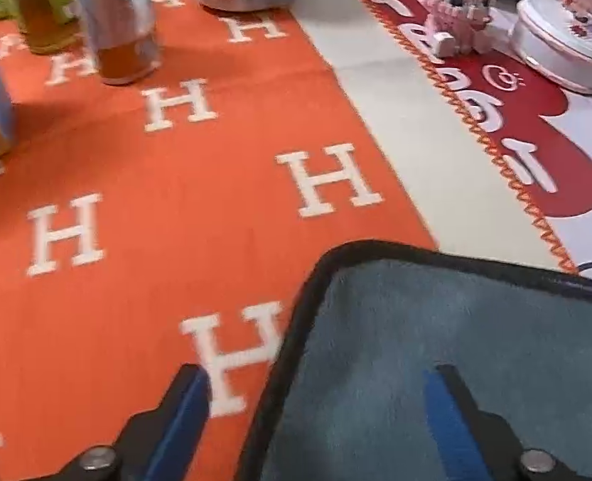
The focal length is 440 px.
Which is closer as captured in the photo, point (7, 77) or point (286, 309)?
point (286, 309)

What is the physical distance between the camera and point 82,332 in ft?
0.608

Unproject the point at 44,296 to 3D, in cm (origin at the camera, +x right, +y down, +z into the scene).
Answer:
(-12.8, 2.7, 19.5)

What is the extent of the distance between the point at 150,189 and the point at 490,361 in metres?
0.193

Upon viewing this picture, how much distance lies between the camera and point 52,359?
0.582 feet

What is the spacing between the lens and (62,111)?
10.67 inches

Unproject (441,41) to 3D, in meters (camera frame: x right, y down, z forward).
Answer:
(0.110, -0.155, 0.300)

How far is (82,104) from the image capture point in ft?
0.898

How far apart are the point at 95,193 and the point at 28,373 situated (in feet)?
0.348

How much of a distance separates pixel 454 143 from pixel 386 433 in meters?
0.181

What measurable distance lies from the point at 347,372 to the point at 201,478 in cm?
7.3

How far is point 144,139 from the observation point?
0.252 meters

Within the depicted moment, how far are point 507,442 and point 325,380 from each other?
0.302 feet

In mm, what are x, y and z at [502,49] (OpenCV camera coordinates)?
(181, -173, 332)

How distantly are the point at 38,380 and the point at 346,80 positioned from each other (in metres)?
0.260

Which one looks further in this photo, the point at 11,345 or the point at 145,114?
the point at 145,114

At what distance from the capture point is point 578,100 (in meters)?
0.302

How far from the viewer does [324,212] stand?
225 mm

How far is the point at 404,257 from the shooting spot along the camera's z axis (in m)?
0.198

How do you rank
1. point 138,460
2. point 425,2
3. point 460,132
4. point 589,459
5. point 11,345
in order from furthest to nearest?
point 425,2
point 460,132
point 11,345
point 589,459
point 138,460

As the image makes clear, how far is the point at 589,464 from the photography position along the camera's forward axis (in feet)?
0.465

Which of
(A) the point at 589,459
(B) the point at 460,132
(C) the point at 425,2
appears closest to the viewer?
(A) the point at 589,459

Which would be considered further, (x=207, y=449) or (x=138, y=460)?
(x=207, y=449)
